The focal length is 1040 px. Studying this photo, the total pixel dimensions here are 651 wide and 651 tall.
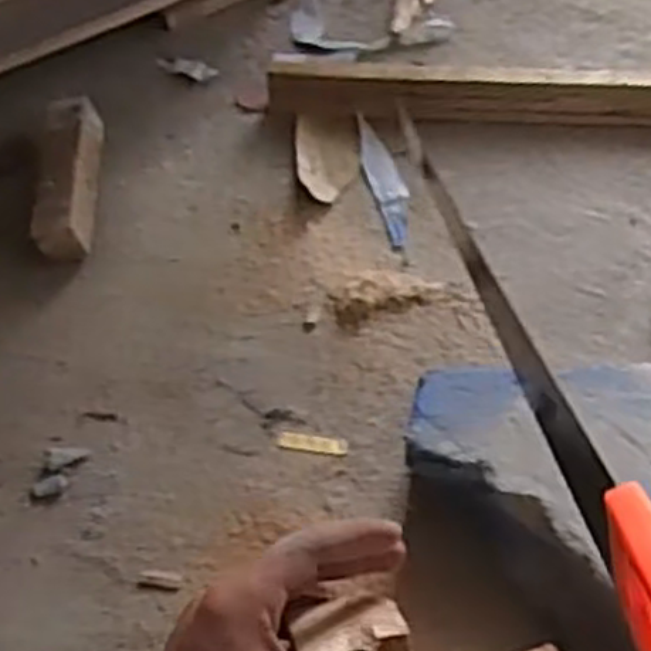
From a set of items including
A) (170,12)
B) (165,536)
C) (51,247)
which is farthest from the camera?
(170,12)

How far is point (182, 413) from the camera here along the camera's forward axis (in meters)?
0.89

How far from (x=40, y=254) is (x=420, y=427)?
1.504ft

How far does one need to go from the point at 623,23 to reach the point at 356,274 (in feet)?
1.53

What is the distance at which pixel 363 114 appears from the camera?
1.10m

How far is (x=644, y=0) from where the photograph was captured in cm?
119.7

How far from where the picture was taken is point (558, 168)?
1.04 meters

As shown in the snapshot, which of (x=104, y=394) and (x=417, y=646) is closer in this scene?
(x=417, y=646)

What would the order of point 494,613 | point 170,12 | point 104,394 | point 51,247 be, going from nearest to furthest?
point 494,613
point 104,394
point 51,247
point 170,12

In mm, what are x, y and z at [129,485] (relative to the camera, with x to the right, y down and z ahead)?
(-159, 132, 856)

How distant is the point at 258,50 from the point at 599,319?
528 mm

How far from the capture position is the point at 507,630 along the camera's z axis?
2.388 ft

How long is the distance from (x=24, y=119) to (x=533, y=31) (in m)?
0.57

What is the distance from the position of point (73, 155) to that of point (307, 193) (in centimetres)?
22.6

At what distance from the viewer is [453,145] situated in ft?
3.46

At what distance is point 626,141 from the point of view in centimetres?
104.8

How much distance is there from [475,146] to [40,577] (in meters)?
0.58

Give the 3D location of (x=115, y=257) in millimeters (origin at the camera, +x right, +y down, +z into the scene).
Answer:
(-199, -63, 1028)

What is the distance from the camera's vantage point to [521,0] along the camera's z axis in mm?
1221

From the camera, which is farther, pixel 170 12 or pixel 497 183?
pixel 170 12

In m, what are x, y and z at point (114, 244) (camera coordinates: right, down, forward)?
(-0.203, -0.076, 1.041)

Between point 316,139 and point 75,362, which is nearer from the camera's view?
point 75,362

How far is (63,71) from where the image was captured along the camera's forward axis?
47.64 inches
